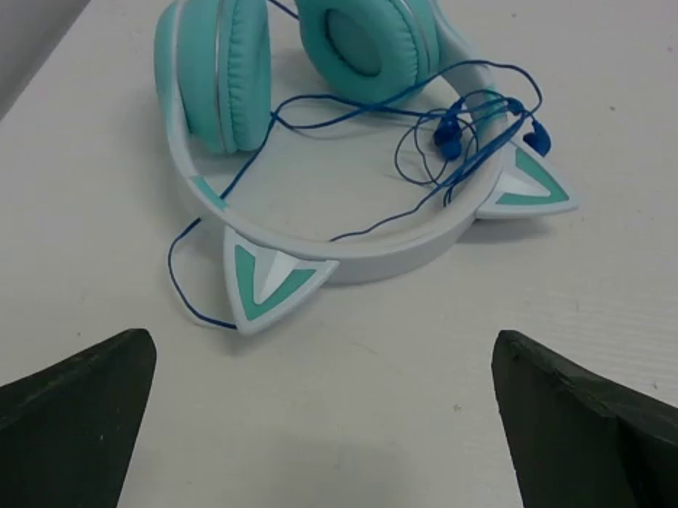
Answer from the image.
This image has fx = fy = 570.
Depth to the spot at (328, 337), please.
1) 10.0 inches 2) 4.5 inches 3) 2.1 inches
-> 1
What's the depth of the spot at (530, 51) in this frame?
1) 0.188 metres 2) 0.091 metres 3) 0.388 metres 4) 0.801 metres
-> 3
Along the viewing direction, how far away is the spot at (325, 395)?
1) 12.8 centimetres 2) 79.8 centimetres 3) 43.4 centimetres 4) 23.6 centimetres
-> 4
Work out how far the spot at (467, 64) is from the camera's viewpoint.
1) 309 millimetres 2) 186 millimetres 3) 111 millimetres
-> 1
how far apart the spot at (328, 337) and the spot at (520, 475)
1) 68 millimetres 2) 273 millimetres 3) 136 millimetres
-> 3
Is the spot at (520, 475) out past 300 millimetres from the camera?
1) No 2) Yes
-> 1
